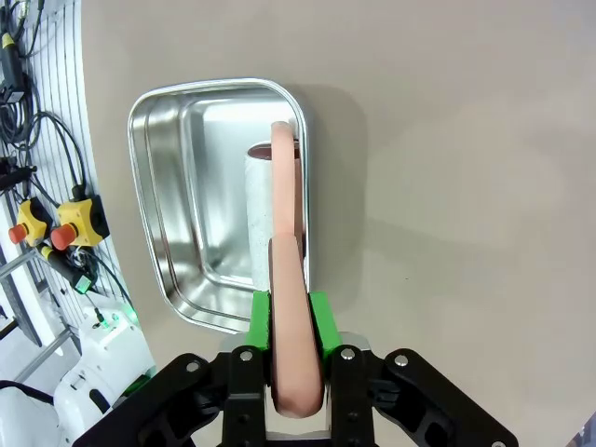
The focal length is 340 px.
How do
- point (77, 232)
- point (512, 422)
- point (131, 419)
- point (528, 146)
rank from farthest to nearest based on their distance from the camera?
point (77, 232)
point (512, 422)
point (528, 146)
point (131, 419)

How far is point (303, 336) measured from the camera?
11.6 cm

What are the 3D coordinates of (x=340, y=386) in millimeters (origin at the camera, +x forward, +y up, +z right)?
(91, -45, 12)

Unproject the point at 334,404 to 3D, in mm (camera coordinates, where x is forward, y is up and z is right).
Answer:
(83, -47, 10)

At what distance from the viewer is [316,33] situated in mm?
198

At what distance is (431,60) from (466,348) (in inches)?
9.31

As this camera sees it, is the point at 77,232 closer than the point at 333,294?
No

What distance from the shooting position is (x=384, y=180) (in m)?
0.227

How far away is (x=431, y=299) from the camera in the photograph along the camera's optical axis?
253mm

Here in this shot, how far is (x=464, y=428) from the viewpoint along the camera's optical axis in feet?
0.233

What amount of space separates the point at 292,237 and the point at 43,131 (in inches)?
24.83

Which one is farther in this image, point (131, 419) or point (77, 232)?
point (77, 232)

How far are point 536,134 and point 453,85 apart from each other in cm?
6.7

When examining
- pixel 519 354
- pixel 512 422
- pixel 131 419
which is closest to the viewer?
pixel 131 419

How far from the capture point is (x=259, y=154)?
201 mm

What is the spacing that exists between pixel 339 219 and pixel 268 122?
0.088 meters

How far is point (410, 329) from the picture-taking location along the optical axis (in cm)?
27.1

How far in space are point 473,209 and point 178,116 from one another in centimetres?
22.9

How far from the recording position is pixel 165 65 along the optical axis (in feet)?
0.778

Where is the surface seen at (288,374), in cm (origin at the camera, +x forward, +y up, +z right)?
(10.3, -4.7, -0.4)

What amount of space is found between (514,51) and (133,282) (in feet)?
1.378

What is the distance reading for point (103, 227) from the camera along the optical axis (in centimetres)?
53.6
